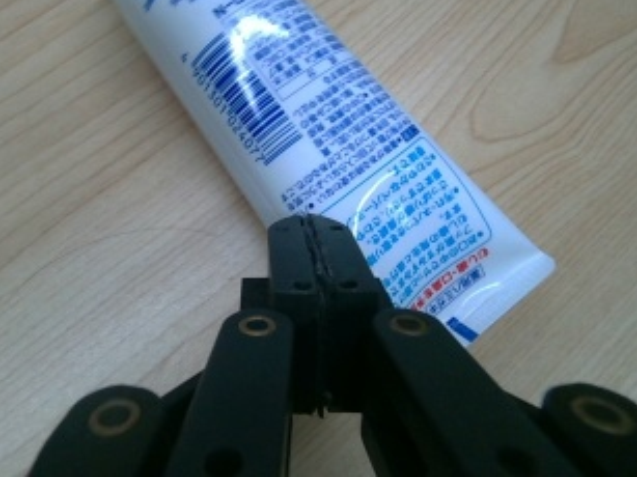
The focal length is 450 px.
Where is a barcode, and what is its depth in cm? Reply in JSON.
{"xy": [239, 94], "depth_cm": 11.1}
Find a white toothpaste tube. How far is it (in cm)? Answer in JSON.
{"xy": [326, 152], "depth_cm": 10.8}
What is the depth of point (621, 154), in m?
0.138
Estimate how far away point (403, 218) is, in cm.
10.8
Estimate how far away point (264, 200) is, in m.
0.112
